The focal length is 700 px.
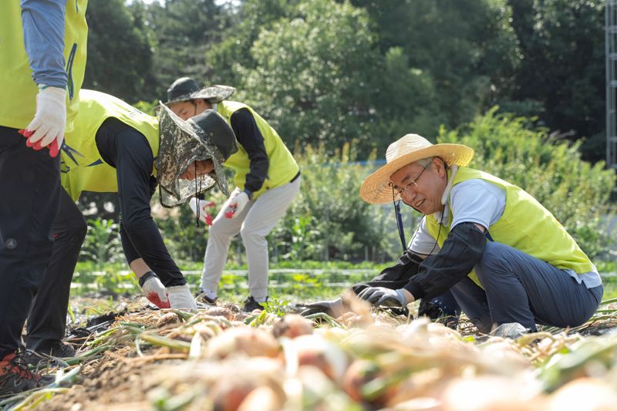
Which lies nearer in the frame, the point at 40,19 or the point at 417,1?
the point at 40,19

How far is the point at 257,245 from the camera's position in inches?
211

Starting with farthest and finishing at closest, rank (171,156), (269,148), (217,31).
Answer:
(217,31) → (269,148) → (171,156)

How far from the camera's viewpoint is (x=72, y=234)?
353 cm

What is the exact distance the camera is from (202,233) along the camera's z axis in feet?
36.1

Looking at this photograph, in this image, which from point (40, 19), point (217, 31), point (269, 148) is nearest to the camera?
point (40, 19)

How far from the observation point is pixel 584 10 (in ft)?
101

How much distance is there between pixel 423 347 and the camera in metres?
1.47

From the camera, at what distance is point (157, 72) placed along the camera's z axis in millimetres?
24734

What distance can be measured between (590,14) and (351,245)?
2457 centimetres

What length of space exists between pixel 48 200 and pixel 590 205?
1040 cm

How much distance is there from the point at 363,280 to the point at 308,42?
18428 millimetres

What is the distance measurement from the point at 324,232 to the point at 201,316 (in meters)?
8.49

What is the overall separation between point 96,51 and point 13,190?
20.7 metres

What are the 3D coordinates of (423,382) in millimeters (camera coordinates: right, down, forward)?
(235, 362, 1421)

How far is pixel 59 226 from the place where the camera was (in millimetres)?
3529

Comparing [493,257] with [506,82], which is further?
[506,82]

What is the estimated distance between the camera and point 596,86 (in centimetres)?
3038

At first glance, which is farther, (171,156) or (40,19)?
(171,156)

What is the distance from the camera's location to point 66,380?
220 cm

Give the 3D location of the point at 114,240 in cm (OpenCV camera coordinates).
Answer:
(-289, 52, 1037)

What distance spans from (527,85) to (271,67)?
42.2 feet

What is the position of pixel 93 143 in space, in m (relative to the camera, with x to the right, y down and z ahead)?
(-1.04, -0.30, 3.38)
